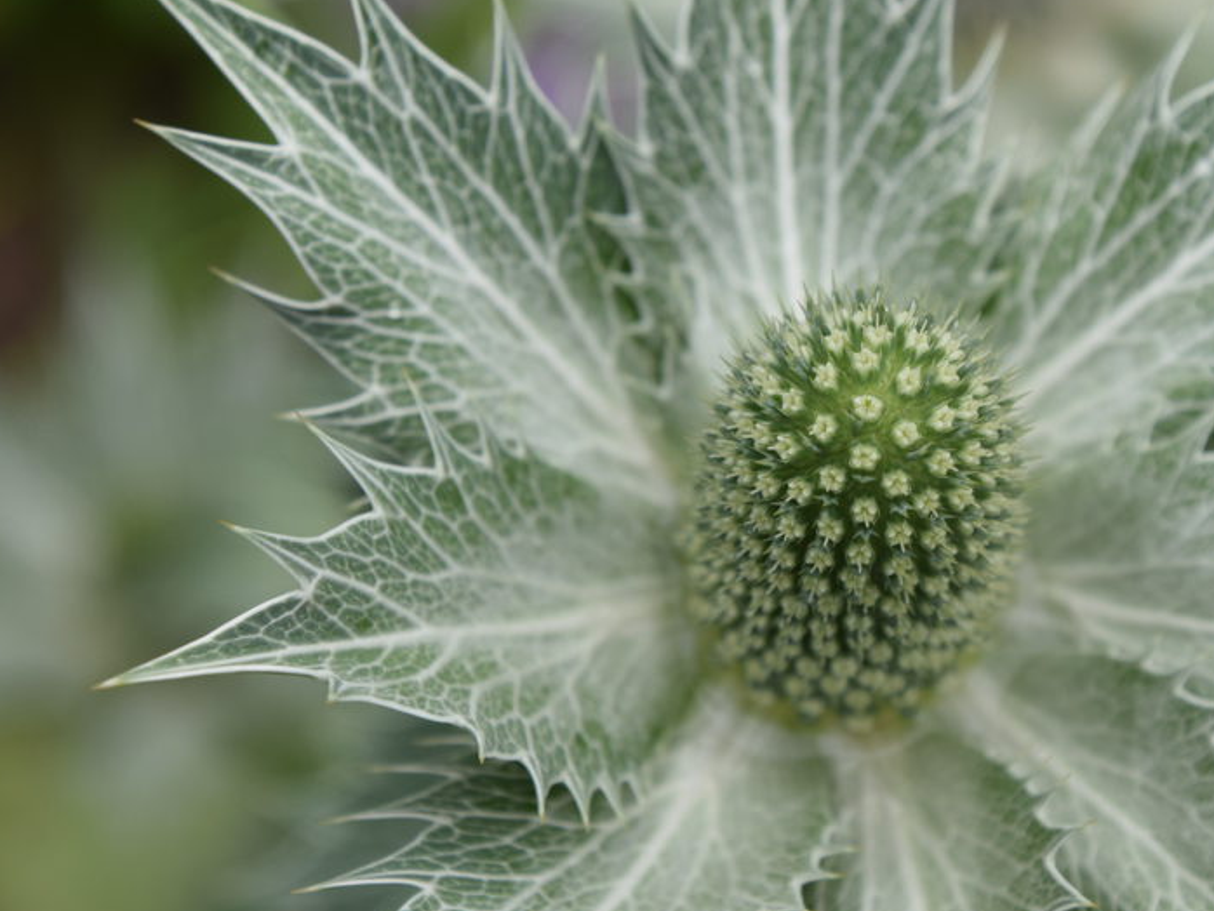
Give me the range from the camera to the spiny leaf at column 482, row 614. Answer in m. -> That's 0.125 metres.
